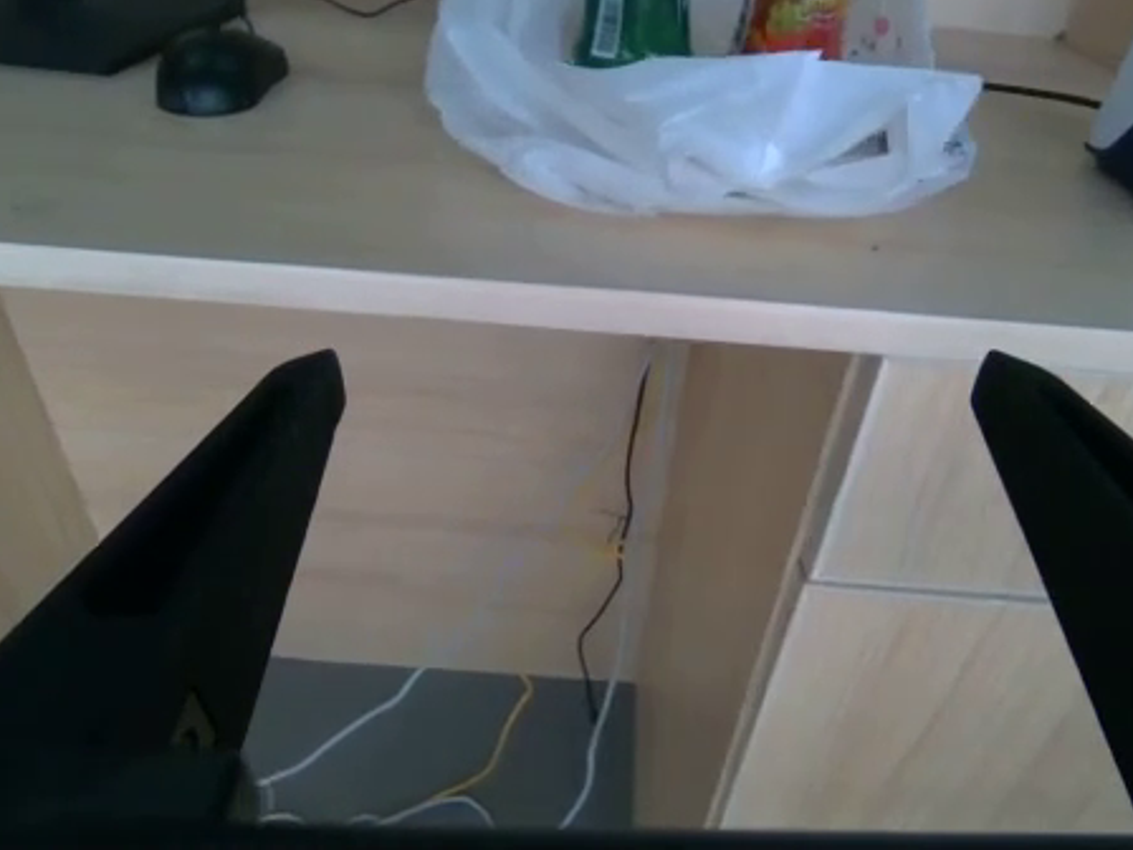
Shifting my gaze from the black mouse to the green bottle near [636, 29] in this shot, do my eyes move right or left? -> right
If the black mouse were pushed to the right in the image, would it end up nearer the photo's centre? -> yes
